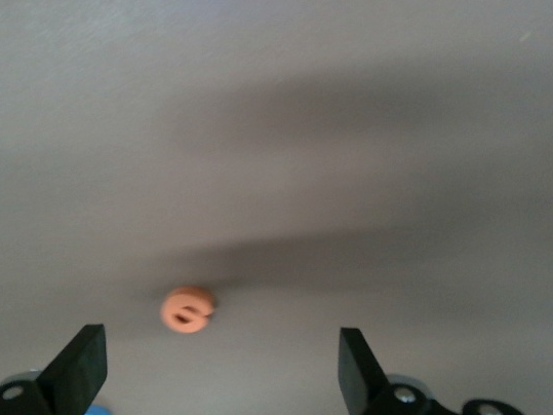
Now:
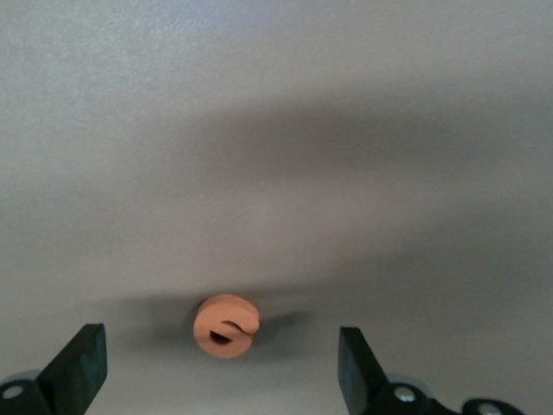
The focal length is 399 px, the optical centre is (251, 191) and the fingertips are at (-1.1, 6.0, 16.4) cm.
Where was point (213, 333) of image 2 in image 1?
[176, 316]
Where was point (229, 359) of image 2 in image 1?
[190, 333]
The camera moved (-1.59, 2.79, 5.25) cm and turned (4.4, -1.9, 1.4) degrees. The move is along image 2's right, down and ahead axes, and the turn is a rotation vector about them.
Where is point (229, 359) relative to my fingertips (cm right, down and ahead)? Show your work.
In image 1: (190, 333)
Lens distortion: small
Without the rotation = (190, 333) rotated by (-4.4, 1.9, -1.4) degrees = (206, 369)
Parallax in x = 206 - 229 = -23 px
Pixels from centre = 206 - 251 = -45 px
Depth = (focal length * move right - pixels from centre * move ahead) / parallax = (399 * (-1.59) - (-45) * 5.25) / (-23) = (-634.41 - (-236.25)) / (-23) = -398.16 / (-23) = 17.3 cm
Right of the camera = (x - centre x) * depth / focal length = (229 - 251) * 17.3 / 399 = -1.0 cm
Down from the camera = (y - centre y) * depth / focal length = (359 - 191) * 17.3 / 399 = 7.3 cm
Offset = (right, down, depth) - fingertips = (-1.0, 7.3, 17.3) - (-1.1, 6.0, 16.4) = (0.1, 1.3, 0.9) cm
Would closing now pinch that exact spot? maybe
